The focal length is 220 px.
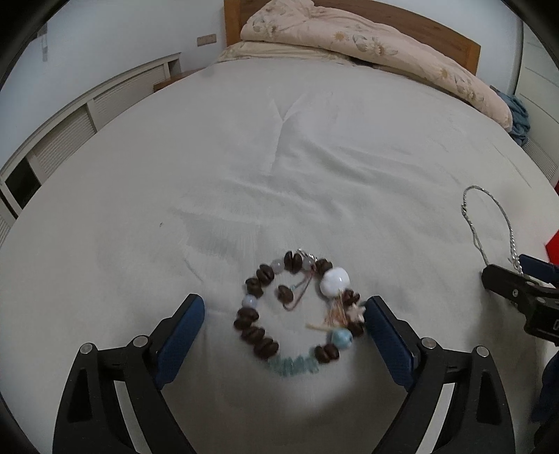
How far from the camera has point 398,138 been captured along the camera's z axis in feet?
0.772

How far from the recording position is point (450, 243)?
0.133 meters

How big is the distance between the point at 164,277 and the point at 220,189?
8.4 centimetres

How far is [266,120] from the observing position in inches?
9.95

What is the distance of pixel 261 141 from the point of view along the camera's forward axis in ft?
0.708

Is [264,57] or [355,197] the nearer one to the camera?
[355,197]

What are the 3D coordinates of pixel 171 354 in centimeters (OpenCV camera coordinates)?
(-4.5, 4.7, 6.8)

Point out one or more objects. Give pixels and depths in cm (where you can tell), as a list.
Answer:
- tray (552, 246)
- pale bed sheet (296, 167): 18.4 cm
- beaded bracelet (296, 308)
- silver chain necklace (489, 224)

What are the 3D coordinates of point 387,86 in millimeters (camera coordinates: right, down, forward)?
(311, -456, 477)

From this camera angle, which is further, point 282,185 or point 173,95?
point 173,95

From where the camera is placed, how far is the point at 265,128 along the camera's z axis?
0.775ft

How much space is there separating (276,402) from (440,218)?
0.592ft

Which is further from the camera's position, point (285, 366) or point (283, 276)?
point (283, 276)

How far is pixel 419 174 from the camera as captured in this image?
0.610 ft

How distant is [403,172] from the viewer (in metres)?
0.186

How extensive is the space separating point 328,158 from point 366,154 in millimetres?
46

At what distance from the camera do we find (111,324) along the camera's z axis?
9.7cm

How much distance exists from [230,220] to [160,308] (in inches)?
2.98
